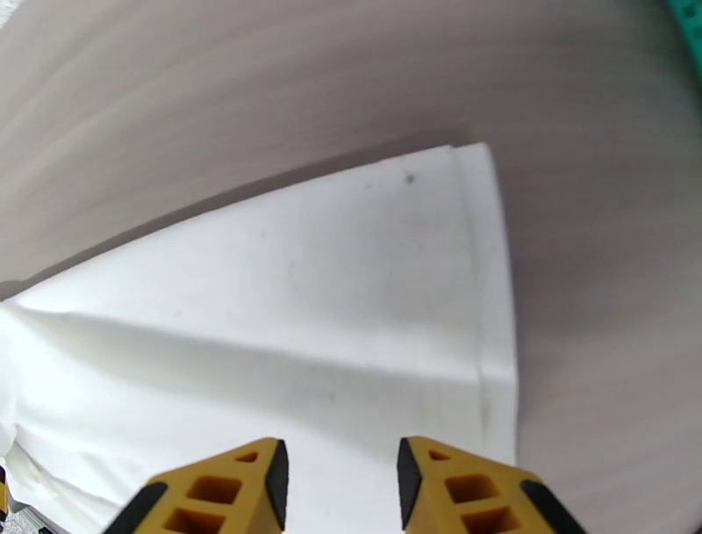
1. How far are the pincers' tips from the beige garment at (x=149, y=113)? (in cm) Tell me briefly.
From the fingertips, the distance to the beige garment at (x=149, y=113) comes to 15.9 cm.
